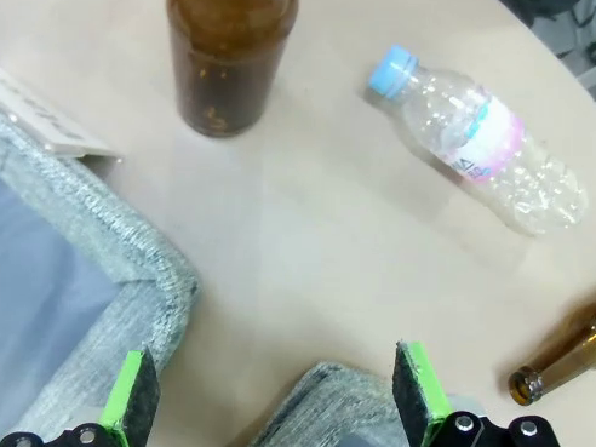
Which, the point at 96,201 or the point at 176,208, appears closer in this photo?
the point at 96,201

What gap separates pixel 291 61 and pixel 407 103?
8.2 centimetres

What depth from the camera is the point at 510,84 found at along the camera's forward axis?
32.1cm

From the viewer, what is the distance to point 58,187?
15.1 cm

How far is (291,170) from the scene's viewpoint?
0.270 meters

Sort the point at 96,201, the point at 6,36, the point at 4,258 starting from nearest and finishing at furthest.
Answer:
the point at 96,201
the point at 4,258
the point at 6,36

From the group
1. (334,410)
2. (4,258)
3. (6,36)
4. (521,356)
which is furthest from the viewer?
(521,356)

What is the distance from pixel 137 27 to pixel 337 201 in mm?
177

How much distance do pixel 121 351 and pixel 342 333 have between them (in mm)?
130

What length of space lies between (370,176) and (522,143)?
0.104 meters

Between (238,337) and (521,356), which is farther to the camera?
(521,356)

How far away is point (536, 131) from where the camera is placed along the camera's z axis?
0.320 meters

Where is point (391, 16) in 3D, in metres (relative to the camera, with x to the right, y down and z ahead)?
(0.073, -0.157, 0.305)

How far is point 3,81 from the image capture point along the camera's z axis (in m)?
0.220

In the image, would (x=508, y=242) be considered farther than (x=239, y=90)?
Yes

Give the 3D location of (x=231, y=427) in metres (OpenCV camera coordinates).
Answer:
(-0.038, 0.121, 0.240)

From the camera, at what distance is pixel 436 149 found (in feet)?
0.886

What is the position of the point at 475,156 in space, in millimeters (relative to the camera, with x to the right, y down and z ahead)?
(108, -41, 252)

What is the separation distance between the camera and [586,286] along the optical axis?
0.312 meters

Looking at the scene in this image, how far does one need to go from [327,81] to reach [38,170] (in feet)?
0.640

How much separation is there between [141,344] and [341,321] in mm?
120

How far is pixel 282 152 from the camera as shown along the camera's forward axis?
0.270 m

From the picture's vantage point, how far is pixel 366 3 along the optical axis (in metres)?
0.302
